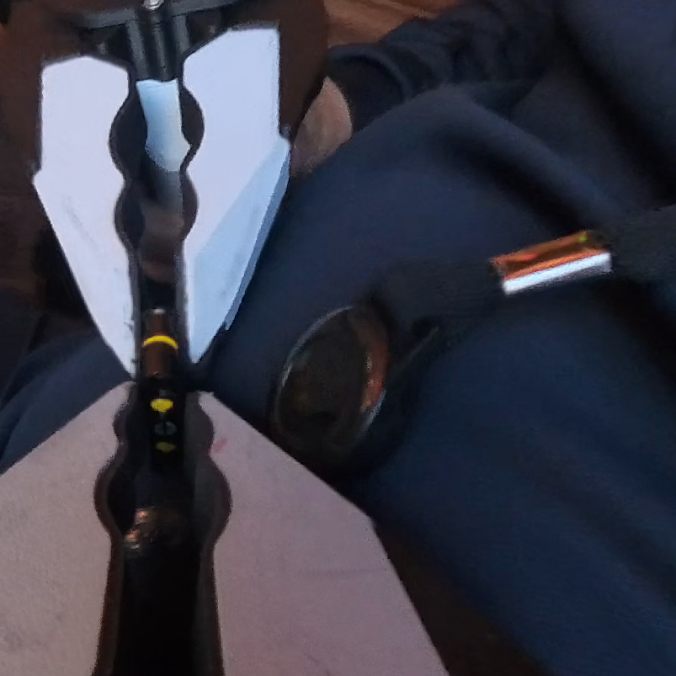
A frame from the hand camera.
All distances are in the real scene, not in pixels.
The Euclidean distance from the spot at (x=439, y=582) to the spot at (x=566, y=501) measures 4.4 centimetres.
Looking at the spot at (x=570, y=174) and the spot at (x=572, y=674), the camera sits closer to the spot at (x=572, y=674).
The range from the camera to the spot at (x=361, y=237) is 17.2 centimetres.
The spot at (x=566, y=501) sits 12.4 centimetres from the camera.
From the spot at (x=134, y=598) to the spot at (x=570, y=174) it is 12.7 centimetres.
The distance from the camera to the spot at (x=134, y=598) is 12.0 centimetres.
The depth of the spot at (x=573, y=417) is 13.1 centimetres.
